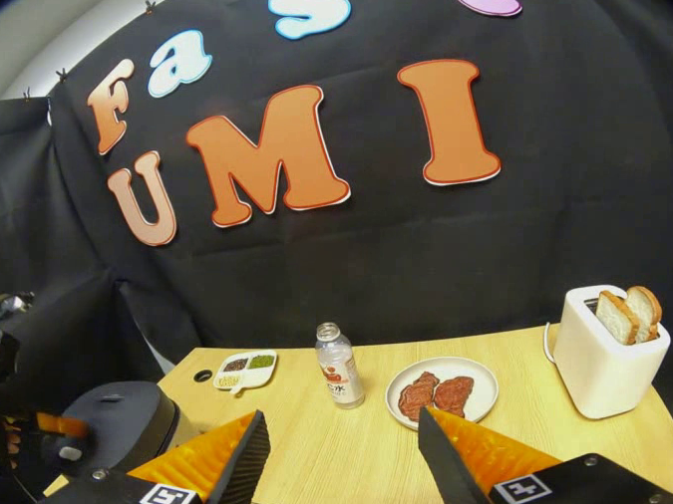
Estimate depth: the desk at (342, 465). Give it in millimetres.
399 millimetres.
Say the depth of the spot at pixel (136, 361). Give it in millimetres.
1041 millimetres.
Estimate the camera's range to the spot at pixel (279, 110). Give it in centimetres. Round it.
65 centimetres.
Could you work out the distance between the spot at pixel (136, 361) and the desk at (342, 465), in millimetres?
1052 millimetres.
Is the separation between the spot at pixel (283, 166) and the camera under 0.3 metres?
No.
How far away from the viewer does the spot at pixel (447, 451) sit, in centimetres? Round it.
10 centimetres.
